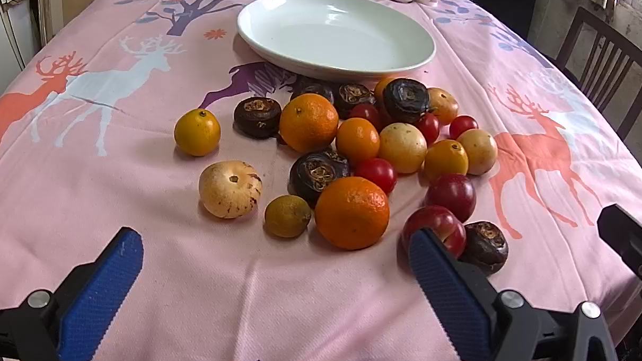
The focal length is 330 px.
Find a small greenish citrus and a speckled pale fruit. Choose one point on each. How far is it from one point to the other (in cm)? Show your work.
Small greenish citrus: pixel (287, 216), depth ≈ 19.8 cm
Speckled pale fruit: pixel (230, 189), depth ≈ 20.1 cm
Gap in the image plane ≈ 3.9 cm
Depth gap = 20.1 - 19.8 = 0.3 cm
Distance = √(gap in the image plane² + depth gap²) = √(3.9² + 0.3²) = 3.9 cm
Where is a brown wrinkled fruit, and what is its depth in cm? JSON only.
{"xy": [485, 246], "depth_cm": 16.6}
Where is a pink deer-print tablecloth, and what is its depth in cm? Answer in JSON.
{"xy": [153, 284], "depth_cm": 17.0}
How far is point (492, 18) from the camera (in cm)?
55.1
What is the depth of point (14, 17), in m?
1.055
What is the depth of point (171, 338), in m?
0.143
